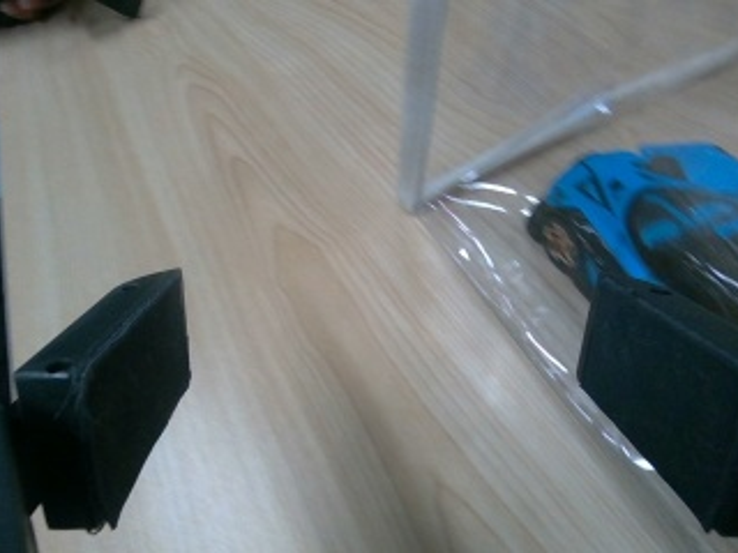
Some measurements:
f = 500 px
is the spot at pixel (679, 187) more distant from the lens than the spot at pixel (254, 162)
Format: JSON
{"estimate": false}
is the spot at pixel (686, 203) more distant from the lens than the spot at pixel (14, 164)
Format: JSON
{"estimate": false}
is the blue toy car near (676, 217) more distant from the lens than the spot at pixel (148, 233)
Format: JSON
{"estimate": false}
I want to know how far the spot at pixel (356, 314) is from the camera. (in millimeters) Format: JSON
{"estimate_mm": 193}
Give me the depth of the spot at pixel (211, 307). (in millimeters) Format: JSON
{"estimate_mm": 202}
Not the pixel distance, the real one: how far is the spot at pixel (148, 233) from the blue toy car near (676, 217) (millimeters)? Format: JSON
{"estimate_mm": 216}
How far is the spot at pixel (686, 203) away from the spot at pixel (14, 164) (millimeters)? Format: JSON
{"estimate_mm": 339}
